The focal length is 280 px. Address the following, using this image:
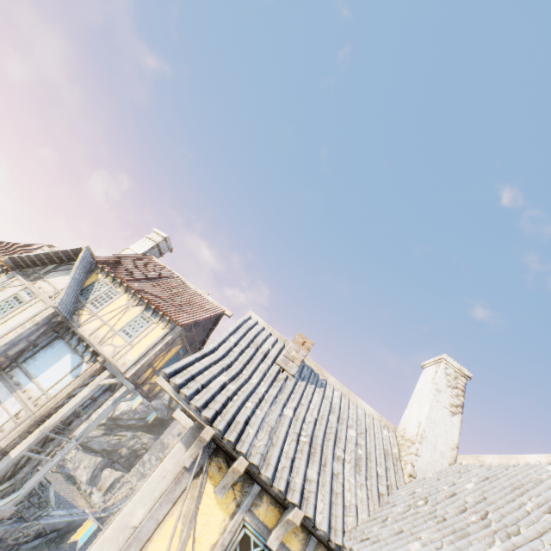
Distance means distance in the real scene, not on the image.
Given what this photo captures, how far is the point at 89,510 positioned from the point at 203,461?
23.5 meters

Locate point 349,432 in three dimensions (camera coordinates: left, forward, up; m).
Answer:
(-1.66, 6.16, -3.51)

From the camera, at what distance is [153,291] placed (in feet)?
48.6

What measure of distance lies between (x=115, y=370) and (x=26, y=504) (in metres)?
7.33

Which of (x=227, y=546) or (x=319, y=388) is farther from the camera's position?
(x=319, y=388)

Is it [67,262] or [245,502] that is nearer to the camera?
[245,502]

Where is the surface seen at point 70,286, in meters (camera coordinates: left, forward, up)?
(9.78, 13.12, -0.51)

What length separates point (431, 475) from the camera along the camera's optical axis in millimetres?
5805

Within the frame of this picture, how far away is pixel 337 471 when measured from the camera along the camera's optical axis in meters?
4.95

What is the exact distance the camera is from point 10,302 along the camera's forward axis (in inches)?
505

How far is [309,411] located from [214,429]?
2.53 m

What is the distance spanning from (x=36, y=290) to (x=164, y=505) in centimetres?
1415

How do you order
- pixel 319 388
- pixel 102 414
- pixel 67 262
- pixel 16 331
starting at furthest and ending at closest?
1. pixel 67 262
2. pixel 102 414
3. pixel 16 331
4. pixel 319 388

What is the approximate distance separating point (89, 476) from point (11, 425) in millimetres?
33625

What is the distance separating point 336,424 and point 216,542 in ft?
10.3

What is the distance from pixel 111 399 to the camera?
40781 millimetres

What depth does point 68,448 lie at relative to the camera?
1245cm

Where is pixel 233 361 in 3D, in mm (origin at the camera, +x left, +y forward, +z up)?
(880, 5805, -1805)

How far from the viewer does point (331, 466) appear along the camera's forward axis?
4.92 metres

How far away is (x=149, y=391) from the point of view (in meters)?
13.9

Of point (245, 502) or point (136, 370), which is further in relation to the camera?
point (136, 370)

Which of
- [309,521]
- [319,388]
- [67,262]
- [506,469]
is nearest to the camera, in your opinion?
[309,521]

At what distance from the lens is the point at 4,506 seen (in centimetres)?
1101
